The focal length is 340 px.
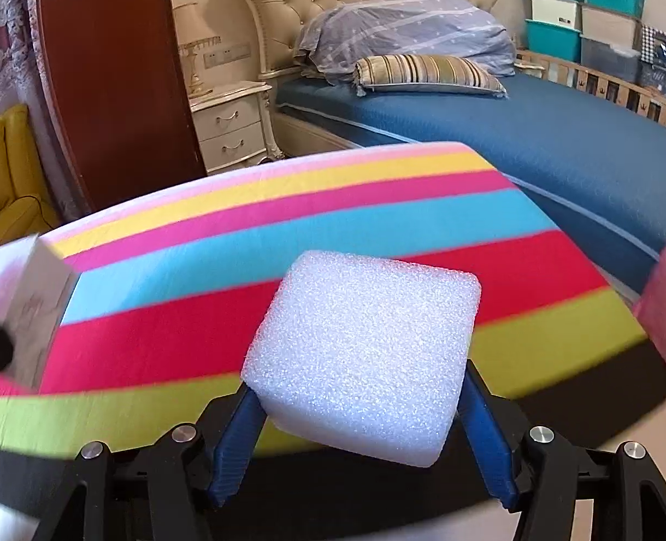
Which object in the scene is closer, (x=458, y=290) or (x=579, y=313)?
(x=458, y=290)

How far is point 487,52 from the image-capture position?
1.423 meters

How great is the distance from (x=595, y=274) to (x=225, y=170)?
1.528 meters

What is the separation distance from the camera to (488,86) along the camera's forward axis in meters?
0.999

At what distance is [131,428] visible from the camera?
13.9cm

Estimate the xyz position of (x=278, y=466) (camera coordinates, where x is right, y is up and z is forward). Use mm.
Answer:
(-25, -82, 124)

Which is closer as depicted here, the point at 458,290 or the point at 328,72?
the point at 458,290

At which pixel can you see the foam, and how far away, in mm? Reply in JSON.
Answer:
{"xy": [362, 355], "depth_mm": 99}

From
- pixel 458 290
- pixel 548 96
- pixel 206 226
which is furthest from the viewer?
pixel 548 96

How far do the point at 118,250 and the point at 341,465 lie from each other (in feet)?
0.886

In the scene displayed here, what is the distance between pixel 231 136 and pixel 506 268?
146.7 cm

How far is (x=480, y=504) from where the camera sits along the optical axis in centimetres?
9.9

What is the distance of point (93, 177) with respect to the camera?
52.2 cm

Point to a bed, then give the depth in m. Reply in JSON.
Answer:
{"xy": [581, 142], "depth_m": 0.687}

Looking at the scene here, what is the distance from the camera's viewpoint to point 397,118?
0.949 meters

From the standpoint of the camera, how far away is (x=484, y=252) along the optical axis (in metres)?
0.209

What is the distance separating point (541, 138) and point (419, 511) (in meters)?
0.892

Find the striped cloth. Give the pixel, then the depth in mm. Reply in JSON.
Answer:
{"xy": [198, 262], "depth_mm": 238}

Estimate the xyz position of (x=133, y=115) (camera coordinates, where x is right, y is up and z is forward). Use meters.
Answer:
(-0.381, 0.293, 0.505)

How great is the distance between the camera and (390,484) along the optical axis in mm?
113
